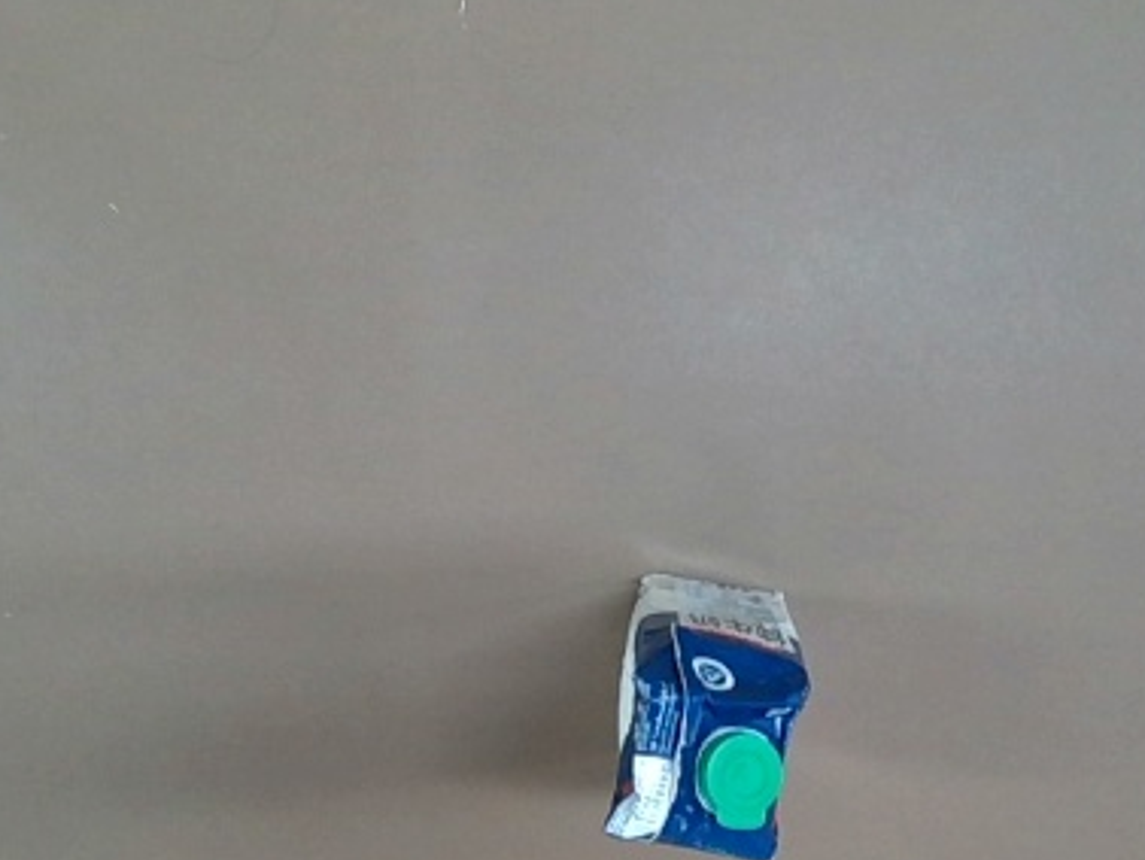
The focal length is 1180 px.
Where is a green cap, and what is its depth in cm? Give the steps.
Pixel: (736, 779)
Edge pixels: (739, 730), (739, 828)
Apparent span = 828 − 730 = 98 px
Physical span ≈ 3.5 cm
Depth = focal length × physical span / apparent span = 1180 × 3.5 / 98 = 42.1 cm
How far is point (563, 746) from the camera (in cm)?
63.9
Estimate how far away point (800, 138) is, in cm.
58.9
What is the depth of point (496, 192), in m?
0.594
